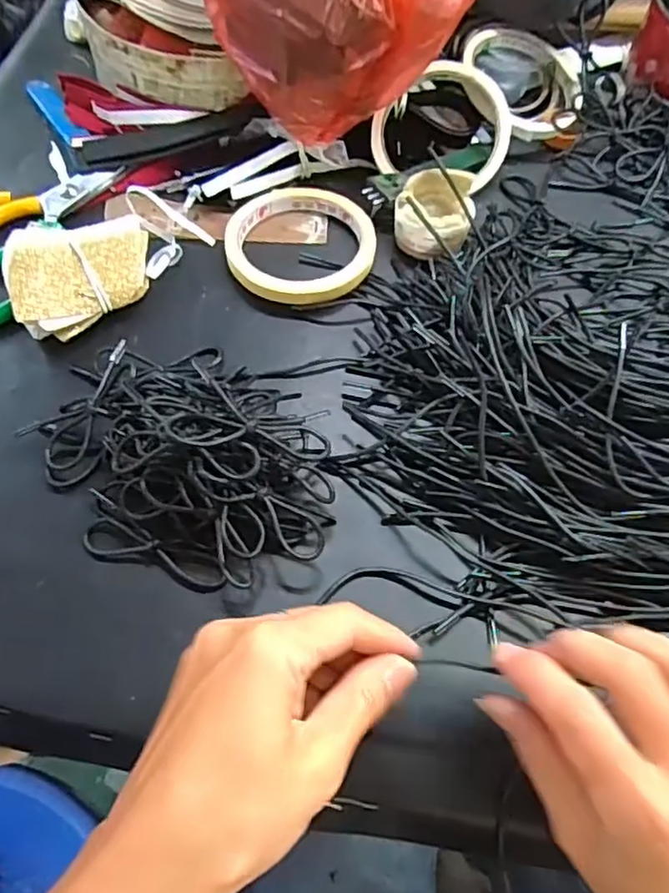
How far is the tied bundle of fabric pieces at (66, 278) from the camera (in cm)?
37.2
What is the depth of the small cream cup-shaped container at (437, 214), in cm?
39.1
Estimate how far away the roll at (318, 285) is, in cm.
39.8
